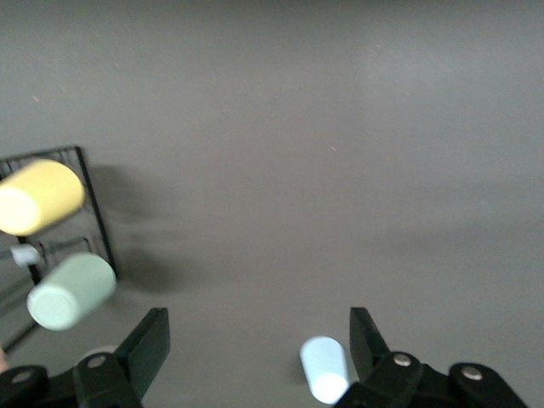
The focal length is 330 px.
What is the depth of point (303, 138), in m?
0.502
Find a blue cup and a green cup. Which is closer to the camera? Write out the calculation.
Blue cup: pixel (325, 370), depth: about 52.3 cm
Green cup: pixel (70, 292), depth: about 40.4 cm
Depths: 40.4 < 52.3
Answer: green cup
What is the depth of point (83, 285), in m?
0.430
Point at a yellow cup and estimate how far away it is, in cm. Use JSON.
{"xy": [38, 198], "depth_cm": 36.9}
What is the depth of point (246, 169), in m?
0.512
